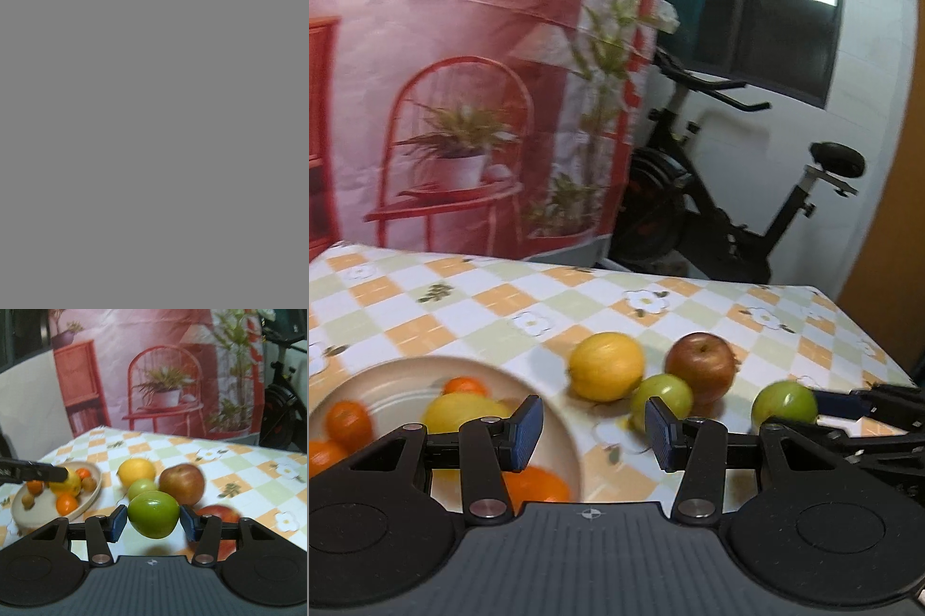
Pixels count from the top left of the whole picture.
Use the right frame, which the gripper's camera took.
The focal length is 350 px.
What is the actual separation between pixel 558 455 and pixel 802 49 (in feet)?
5.738

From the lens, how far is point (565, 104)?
89.3 centimetres

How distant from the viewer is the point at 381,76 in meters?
0.451

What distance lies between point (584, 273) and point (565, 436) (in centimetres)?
28.4

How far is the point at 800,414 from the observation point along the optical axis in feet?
0.633

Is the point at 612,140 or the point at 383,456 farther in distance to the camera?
the point at 612,140

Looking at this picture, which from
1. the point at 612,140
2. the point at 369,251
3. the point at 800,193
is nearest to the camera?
the point at 369,251

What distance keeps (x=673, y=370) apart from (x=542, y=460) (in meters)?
0.125

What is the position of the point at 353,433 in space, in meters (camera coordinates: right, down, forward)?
(-0.162, 0.077, 0.164)

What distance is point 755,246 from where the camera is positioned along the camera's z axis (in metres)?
1.192

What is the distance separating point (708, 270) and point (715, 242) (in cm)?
12.7

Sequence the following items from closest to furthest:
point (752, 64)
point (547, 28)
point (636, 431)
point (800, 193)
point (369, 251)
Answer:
1. point (636, 431)
2. point (369, 251)
3. point (547, 28)
4. point (800, 193)
5. point (752, 64)

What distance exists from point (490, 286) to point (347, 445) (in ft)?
0.852

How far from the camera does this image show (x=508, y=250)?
0.996 m

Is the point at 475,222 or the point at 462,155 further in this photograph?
the point at 475,222

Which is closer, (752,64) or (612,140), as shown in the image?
(612,140)

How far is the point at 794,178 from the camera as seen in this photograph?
124.4cm

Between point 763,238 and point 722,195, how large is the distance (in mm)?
385

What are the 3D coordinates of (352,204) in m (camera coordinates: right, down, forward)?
(-0.522, -0.214, 0.538)

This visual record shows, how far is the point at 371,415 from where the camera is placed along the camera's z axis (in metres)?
0.198

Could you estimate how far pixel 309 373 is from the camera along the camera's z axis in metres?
0.215

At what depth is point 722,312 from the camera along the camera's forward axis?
460 mm

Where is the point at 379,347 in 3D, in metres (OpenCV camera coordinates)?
(-0.214, 0.034, 0.266)
